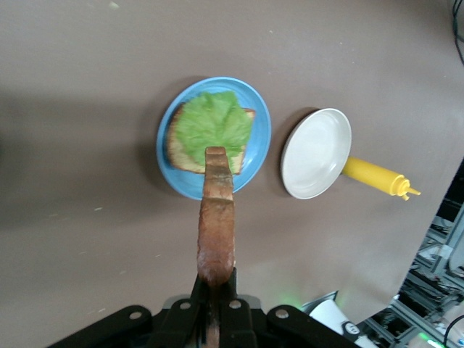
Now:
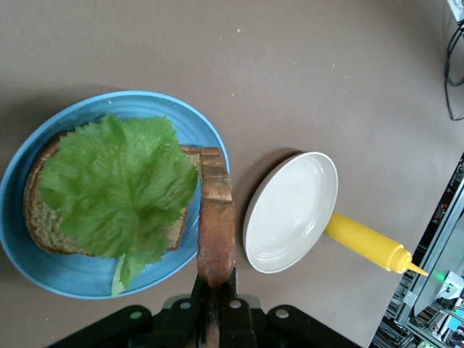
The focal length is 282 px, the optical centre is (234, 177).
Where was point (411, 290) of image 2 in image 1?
[446, 244]
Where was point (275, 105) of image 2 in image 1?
[298, 77]
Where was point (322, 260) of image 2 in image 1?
[345, 197]
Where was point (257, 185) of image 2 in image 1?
[289, 134]
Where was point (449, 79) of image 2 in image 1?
[459, 36]
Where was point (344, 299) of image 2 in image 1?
[369, 235]
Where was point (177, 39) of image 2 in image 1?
[236, 43]
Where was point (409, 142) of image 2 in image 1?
[420, 97]
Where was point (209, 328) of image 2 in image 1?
on the gripper
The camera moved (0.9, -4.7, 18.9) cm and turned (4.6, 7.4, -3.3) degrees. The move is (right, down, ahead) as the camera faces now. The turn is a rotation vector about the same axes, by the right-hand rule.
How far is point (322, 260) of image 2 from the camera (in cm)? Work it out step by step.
Match in image 1: (345, 197)
Lens distortion: small
Without the rotation = (345, 197) rotated by (-4.6, -7.4, 3.3) degrees = (304, 224)
Disparity in y = 224 − 260 = -36 px
Pixels from centre = 224 − 177 = 47 px
Depth = (focal length × move down − pixels from centre × move ahead) / disparity = (282 × (-4.7) − 47 × 18.9) / (-36) = (-1325.4 − 888.3) / (-36) = -2213.7 / (-36) = 61.5 cm
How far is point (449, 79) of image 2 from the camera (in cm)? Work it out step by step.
Match in image 1: (459, 36)
Lens distortion: small
Without the rotation = (459, 36) rotated by (-4.6, -7.4, 3.3) degrees = (405, 84)
Disparity in x = 405 − 449 = -44 px
Pixels from centre = 405 − 234 = 171 px
Depth = (focal length × move right − pixels from centre × move ahead) / disparity = (282 × 0.9 − 171 × 18.9) / (-44) = (253.8 − 3231.9) / (-44) = -2978.1 / (-44) = 67.7 cm
